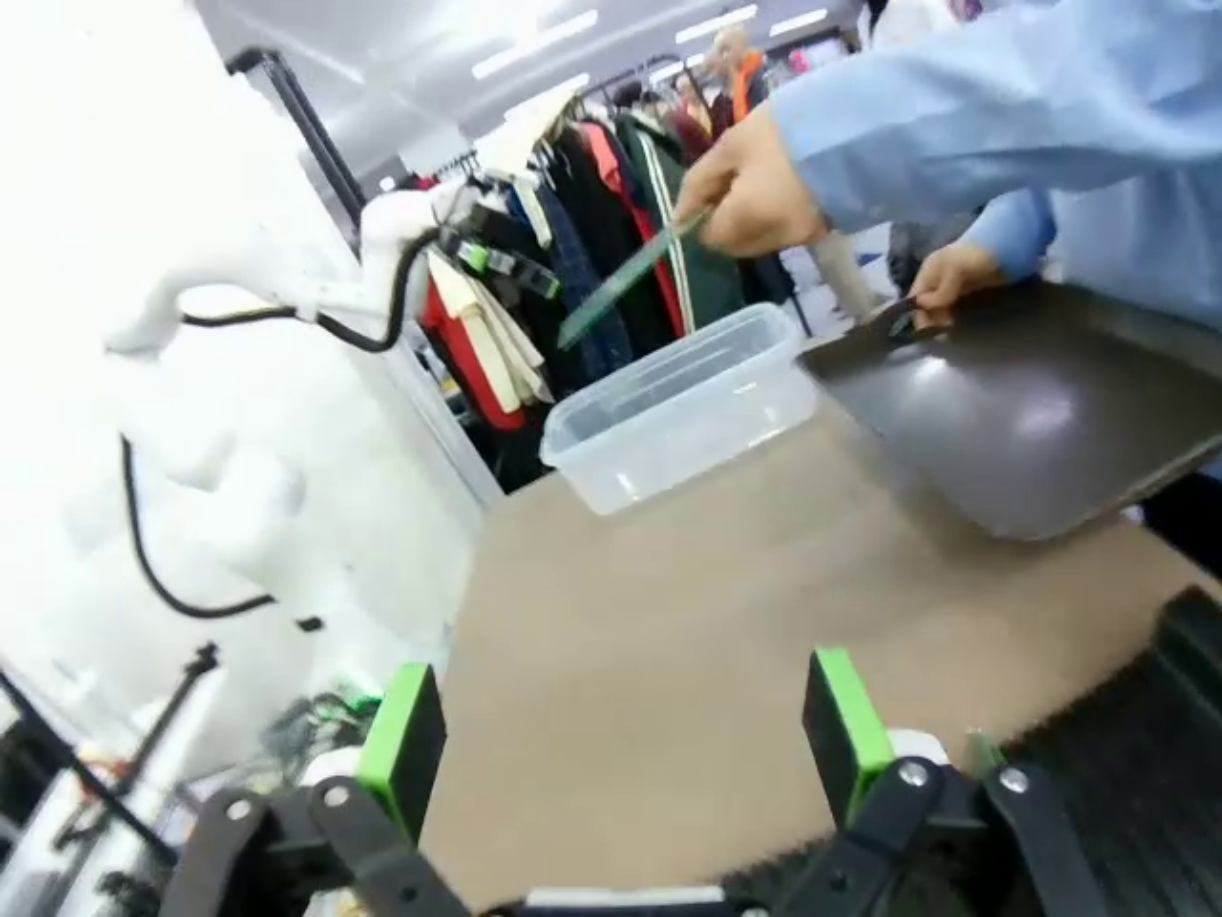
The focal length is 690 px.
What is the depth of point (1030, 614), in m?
0.379
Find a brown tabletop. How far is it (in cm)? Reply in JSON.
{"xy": [726, 612], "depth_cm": 55.2}
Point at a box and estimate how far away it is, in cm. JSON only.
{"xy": [678, 405], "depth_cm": 72.4}
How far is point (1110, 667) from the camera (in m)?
0.310
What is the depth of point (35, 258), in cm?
148.1
